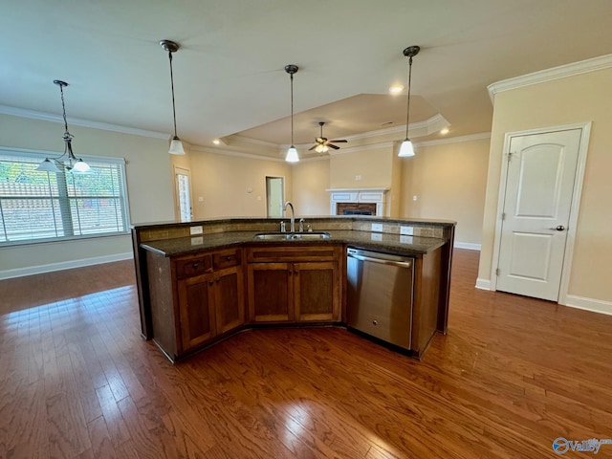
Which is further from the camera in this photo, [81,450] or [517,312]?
[517,312]

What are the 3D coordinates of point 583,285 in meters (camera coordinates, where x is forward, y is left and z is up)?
(2.81, -3.17, -0.64)

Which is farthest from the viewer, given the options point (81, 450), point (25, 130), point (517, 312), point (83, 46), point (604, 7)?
point (25, 130)

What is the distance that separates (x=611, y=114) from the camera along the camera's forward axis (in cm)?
255

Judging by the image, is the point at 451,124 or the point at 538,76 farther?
the point at 451,124

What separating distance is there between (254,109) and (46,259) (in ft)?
14.3

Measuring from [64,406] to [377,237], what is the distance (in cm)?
256

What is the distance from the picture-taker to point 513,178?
10.3 feet

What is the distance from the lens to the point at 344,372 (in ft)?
5.96

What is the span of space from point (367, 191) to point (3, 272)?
704 centimetres

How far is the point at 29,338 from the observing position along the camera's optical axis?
227cm

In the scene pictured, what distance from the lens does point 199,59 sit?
2475 millimetres

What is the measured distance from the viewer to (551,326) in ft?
8.02

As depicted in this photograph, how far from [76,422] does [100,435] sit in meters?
0.22

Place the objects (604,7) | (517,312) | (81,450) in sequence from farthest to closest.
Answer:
(517,312) > (604,7) > (81,450)

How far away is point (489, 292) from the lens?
130 inches

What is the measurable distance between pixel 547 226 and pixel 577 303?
93 centimetres

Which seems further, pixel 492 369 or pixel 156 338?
pixel 156 338

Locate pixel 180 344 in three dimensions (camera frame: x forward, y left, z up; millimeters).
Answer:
(1905, 973, -892)

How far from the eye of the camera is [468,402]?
155 centimetres

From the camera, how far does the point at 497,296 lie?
10.4ft

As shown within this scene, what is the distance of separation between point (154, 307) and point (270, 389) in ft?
4.05

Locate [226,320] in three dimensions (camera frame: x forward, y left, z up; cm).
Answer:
(219, 71, -81)
